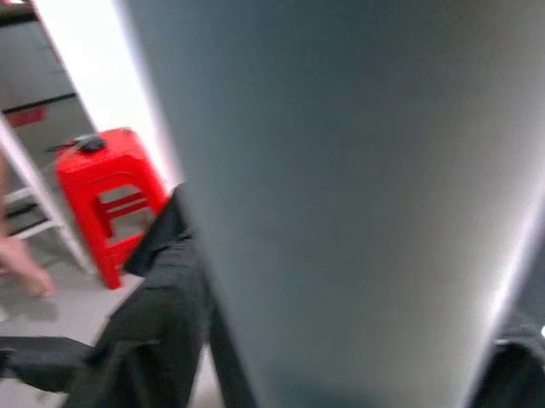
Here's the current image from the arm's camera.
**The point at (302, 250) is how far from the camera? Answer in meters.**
~0.054 m

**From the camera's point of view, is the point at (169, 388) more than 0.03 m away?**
yes

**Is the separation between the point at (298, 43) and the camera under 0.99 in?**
no

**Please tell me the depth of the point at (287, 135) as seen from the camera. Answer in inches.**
~1.7 in

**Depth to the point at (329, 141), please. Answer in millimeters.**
~43 mm

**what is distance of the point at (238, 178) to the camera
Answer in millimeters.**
~50 mm

